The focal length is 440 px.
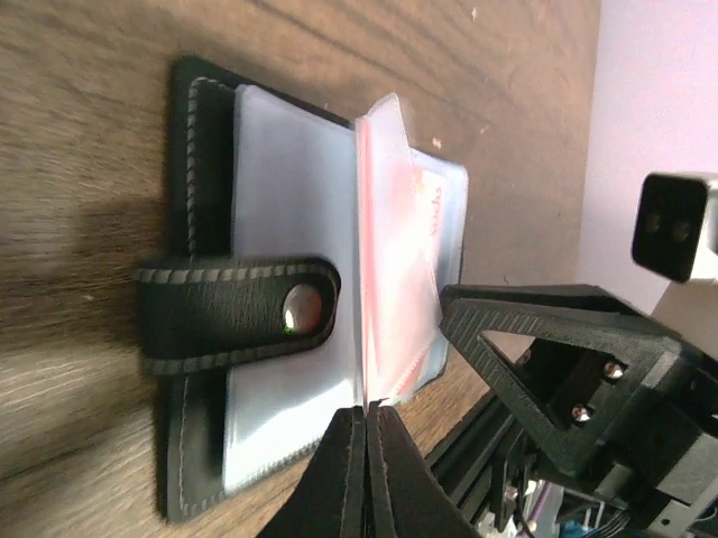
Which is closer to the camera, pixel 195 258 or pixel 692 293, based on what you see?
pixel 195 258

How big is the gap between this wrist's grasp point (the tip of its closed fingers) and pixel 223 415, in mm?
34

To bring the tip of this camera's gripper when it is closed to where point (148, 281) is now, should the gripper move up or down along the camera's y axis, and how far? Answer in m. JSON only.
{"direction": "up", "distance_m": 0.033}

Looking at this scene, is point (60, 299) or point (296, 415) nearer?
point (60, 299)

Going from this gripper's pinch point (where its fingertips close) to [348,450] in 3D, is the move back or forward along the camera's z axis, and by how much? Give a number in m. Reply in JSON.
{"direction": "back", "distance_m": 0.024}

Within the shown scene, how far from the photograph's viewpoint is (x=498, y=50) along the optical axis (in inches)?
10.06

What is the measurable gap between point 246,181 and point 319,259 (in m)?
0.027

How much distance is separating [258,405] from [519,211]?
0.898ft

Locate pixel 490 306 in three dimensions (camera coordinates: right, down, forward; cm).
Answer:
(4.9, 1.3, 16.8)

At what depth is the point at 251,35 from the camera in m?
0.107

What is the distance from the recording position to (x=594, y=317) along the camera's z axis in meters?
0.164

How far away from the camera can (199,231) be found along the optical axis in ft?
0.313

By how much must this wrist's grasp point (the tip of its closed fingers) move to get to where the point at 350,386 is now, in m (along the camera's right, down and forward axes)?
(-0.005, 0.003, 0.050)

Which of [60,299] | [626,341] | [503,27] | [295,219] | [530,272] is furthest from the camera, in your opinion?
[530,272]

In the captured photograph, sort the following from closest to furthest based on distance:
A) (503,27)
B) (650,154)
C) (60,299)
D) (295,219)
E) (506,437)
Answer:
(60,299) < (295,219) < (503,27) < (506,437) < (650,154)

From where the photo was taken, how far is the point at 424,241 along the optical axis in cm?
16.6

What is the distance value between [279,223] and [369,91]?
2.72 inches

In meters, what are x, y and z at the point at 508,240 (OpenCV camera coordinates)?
(0.103, -0.023, 0.311)

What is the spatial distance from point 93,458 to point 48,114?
6.4 cm

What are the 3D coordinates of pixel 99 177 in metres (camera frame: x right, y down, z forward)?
(-0.049, -0.018, 0.081)

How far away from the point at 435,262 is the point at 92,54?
137mm

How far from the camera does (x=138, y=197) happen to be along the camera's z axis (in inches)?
3.45

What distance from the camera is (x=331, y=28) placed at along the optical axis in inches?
5.17

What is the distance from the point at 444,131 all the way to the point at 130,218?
6.15 inches

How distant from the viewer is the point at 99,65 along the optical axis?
7.9cm

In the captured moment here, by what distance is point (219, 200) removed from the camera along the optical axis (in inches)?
3.88

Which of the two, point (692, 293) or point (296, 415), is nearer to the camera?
point (296, 415)
